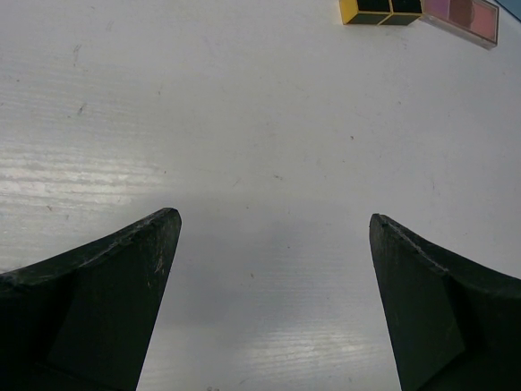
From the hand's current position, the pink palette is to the right.
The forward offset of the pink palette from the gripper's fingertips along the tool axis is 28 cm.
